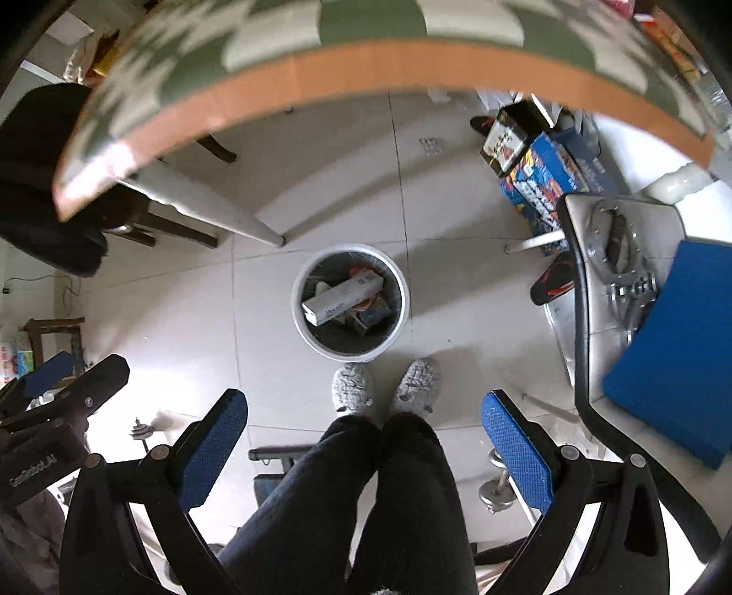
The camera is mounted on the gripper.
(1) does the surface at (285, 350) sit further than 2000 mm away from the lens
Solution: no
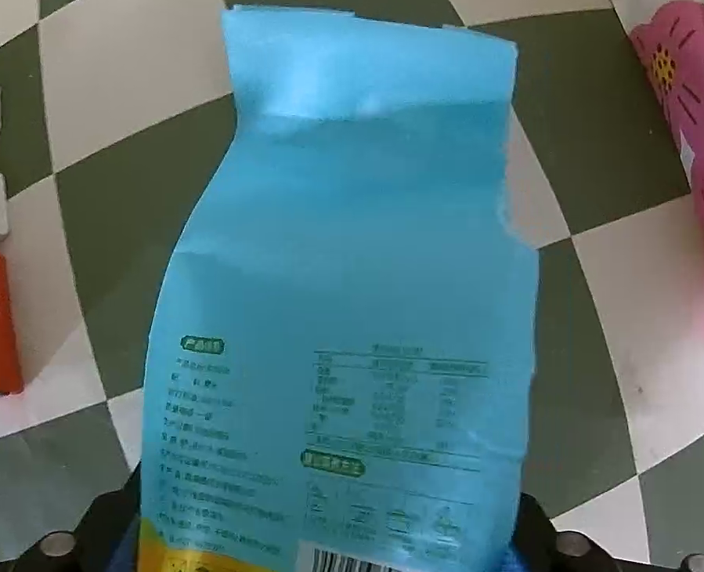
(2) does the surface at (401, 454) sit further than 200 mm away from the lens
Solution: no
